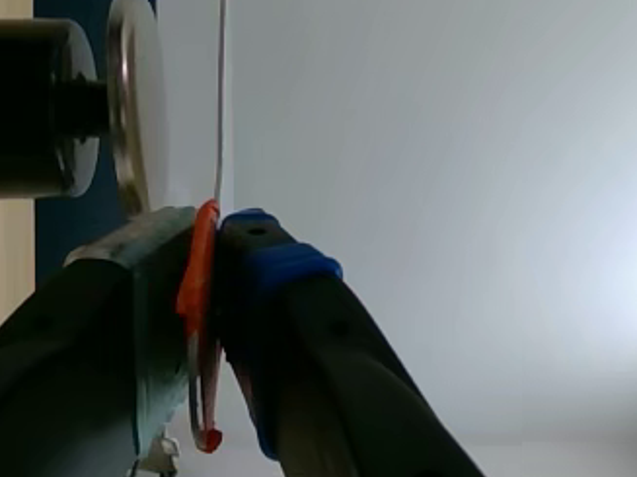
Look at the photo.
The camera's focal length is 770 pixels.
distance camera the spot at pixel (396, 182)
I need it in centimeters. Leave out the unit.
145.9
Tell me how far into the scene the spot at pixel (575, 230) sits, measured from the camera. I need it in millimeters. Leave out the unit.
1591
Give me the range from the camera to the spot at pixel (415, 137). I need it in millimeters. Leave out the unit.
1367
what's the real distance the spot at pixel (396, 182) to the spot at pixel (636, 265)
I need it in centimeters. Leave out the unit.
62.4
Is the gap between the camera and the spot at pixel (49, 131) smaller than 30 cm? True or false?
true
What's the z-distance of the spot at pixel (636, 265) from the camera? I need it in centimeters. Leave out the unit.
170.1
